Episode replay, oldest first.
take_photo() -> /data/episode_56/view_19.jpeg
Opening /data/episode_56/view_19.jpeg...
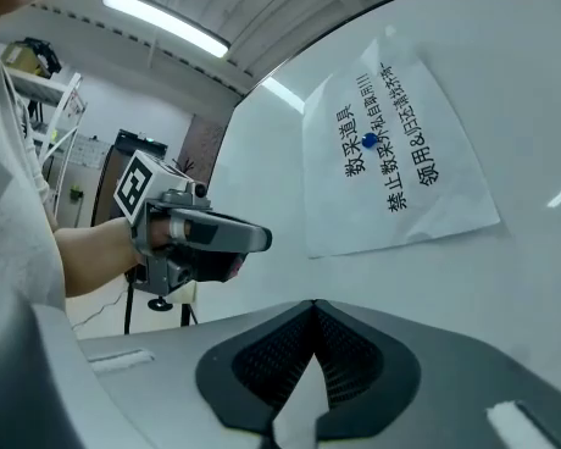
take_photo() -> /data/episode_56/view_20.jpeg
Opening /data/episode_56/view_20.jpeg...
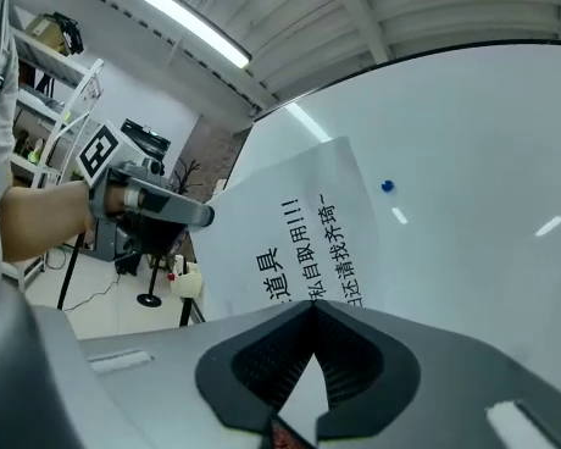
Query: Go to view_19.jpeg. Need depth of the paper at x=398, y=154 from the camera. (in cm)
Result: 15.6 cm
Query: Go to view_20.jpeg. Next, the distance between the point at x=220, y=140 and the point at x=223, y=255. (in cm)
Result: 334.3 cm
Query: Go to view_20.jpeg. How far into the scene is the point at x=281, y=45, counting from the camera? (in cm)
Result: 135.2 cm
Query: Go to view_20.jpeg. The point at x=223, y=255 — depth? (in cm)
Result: 21.2 cm
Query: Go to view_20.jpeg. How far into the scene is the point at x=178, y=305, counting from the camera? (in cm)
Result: 211.5 cm
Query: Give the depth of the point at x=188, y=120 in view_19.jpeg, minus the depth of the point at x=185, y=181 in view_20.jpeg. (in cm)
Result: 237.2 cm
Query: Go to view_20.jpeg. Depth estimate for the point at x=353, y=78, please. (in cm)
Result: 40.9 cm
